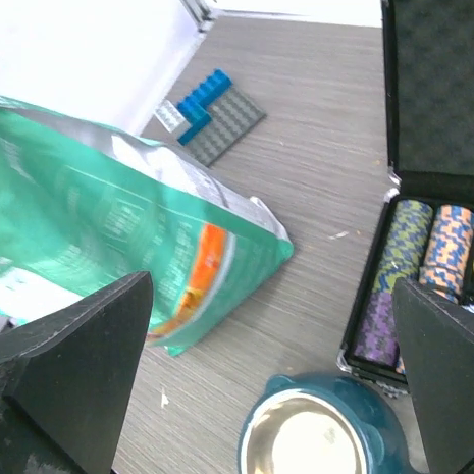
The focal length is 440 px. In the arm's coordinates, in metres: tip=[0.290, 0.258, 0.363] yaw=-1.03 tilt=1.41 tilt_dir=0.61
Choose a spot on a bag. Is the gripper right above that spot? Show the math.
Bag: at (17, 204)
Where the gripper would land: (413, 415)
Offset right in the image ≈ -0.173 m
Offset up in the image ≈ 0.087 m
Image right, in the arm's axes = (cos(yaw), sin(yaw)) = (cos(-1.03), sin(-1.03)) = (0.515, -0.857)
Image up, in the arm's axes = (-sin(yaw), cos(yaw)) = (0.857, 0.515)
Move = offset right · image right + offset up · image up = -0.173 · (0.515, -0.857) + 0.087 · (0.857, 0.515) = (-0.015, 0.193) m
New position = tip + move = (0.290, 0.258) + (-0.015, 0.193) = (0.275, 0.451) m
Length of the move = √((-0.015)² + 0.193²) = 0.194 m
Lined up (within 0.02 m)? 0.194 ≥ 0.02, so no
